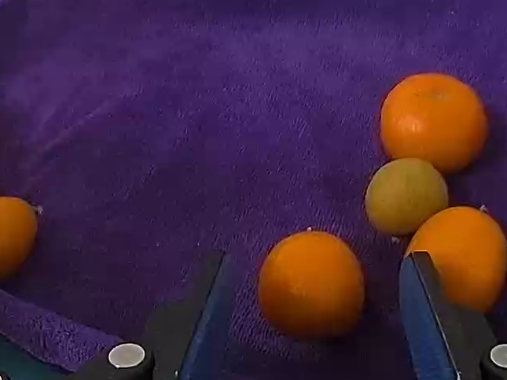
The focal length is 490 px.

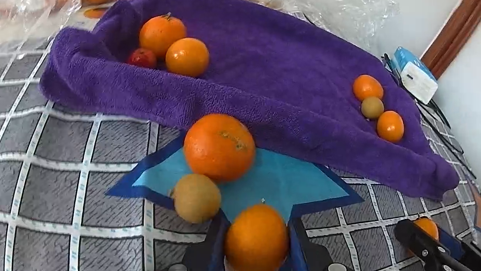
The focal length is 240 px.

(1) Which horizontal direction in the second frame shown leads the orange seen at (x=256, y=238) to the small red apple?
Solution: Left
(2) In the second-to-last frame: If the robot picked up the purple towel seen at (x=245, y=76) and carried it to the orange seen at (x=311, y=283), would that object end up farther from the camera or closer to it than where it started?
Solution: Closer
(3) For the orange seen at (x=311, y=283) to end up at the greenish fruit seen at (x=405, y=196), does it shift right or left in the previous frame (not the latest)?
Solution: Right
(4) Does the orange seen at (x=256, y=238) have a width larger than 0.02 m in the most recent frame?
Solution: Yes
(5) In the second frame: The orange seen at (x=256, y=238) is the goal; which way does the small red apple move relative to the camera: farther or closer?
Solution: Closer
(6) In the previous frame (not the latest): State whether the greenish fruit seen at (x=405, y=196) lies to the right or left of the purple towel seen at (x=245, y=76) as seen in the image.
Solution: Right
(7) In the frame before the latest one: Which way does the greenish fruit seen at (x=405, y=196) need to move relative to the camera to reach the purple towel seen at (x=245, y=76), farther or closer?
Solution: Farther
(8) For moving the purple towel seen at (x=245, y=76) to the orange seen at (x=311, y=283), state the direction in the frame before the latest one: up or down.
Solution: Down
